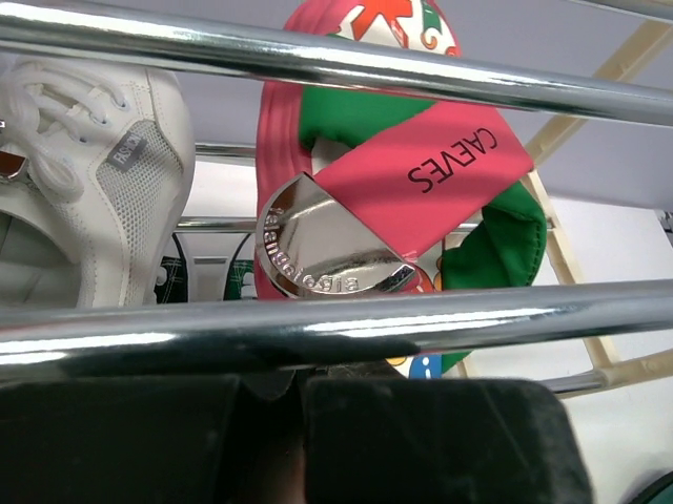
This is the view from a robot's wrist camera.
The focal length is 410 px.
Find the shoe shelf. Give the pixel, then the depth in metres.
column 315, row 58, 0.082 meters

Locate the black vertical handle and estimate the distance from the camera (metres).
I can't see the black vertical handle here.

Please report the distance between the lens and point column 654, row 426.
0.484 meters, roughly.

